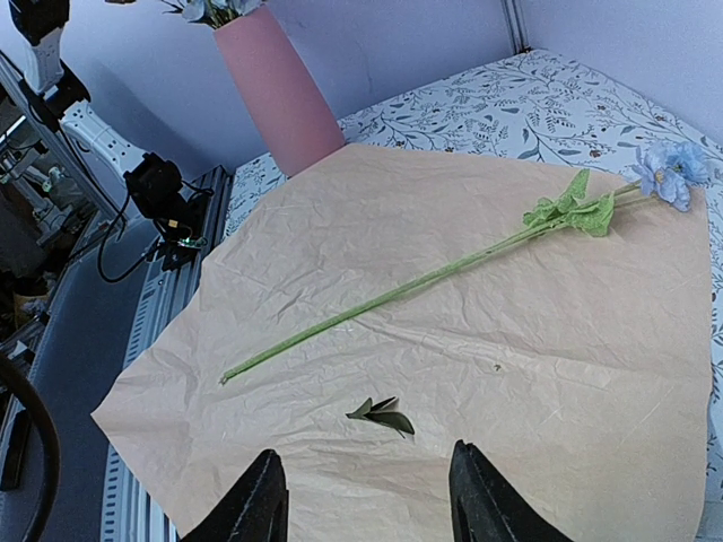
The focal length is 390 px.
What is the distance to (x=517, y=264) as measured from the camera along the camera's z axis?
13.59 inches

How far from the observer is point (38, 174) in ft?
3.32

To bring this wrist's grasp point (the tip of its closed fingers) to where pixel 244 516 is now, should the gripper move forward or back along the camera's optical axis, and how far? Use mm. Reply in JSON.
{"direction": "back", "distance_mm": 32}

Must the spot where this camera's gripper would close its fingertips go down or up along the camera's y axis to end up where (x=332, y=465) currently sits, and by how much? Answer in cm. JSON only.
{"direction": "down", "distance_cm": 9.0}

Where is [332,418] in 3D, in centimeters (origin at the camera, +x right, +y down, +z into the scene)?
(-2.6, 12.5, 30.5)

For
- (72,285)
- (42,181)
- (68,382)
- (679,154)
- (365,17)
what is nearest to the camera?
(679,154)

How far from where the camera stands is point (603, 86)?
1.634ft

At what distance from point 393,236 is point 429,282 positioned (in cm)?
8.0

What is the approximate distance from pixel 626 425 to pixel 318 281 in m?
0.32

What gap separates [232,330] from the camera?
0.42m

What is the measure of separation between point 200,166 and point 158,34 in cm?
31.2

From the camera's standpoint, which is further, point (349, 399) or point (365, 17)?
point (365, 17)

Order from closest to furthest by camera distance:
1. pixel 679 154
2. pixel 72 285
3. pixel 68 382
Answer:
pixel 679 154
pixel 68 382
pixel 72 285

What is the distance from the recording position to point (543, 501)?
17.4 centimetres

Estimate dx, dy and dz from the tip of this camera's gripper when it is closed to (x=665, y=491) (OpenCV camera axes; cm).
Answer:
(17.0, 7.4, 5.2)

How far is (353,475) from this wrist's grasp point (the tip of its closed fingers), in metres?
0.17

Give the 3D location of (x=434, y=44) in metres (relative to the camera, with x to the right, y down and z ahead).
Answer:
(0.149, -0.473, 0.710)

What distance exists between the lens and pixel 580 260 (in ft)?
1.05

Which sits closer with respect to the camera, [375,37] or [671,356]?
[671,356]

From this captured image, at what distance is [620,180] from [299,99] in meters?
0.44

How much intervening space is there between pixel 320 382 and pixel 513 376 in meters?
0.17

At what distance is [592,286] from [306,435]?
0.28 m

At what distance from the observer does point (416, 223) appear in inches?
16.91

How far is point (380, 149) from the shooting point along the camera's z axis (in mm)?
539

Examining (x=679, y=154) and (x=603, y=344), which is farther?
(x=679, y=154)

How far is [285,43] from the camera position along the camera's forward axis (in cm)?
48.0

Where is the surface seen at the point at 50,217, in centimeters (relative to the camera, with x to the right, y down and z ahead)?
(-117.5, -19.3, 110.4)
